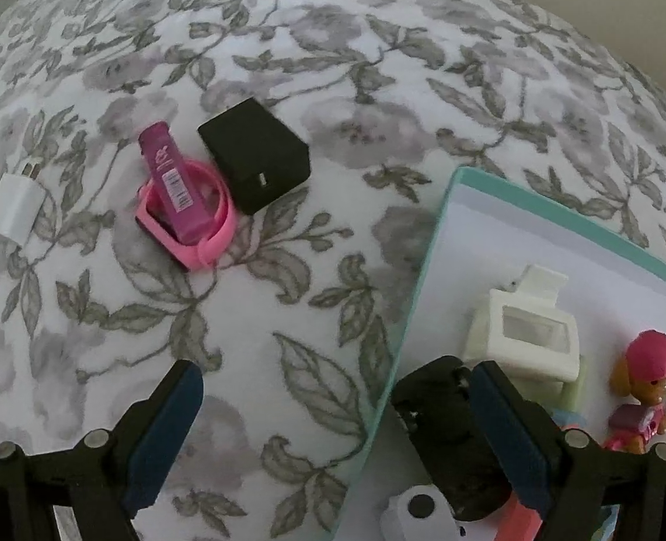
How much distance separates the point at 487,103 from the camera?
215 mm

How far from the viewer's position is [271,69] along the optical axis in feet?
0.72

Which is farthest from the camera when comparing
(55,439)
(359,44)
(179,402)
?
(359,44)

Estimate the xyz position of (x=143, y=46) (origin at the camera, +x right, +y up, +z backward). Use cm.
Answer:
(-16.5, 19.5, -23.6)

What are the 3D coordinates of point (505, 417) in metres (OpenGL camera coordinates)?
(0.046, -0.039, -0.082)

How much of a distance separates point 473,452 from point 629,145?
0.27 meters

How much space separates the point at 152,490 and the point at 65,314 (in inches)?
5.92

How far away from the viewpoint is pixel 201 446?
148 millimetres

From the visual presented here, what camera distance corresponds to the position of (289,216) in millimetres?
186

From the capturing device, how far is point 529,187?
0.20 meters

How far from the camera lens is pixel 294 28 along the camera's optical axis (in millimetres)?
236

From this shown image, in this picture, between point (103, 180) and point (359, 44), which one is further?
point (359, 44)

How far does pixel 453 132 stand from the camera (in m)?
0.21

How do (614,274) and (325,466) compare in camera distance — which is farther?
(614,274)

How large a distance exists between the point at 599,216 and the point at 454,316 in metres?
0.14

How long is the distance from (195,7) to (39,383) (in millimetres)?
334

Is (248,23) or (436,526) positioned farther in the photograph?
(248,23)

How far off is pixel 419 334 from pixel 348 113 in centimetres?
13.9

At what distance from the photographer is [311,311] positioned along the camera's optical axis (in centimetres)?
17.0

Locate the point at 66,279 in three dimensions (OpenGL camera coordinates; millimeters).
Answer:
(-159, -6, -171)

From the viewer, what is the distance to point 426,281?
0.570 feet

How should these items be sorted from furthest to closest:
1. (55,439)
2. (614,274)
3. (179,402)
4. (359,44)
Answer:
1. (359,44)
2. (614,274)
3. (55,439)
4. (179,402)

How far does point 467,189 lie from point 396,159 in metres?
0.05
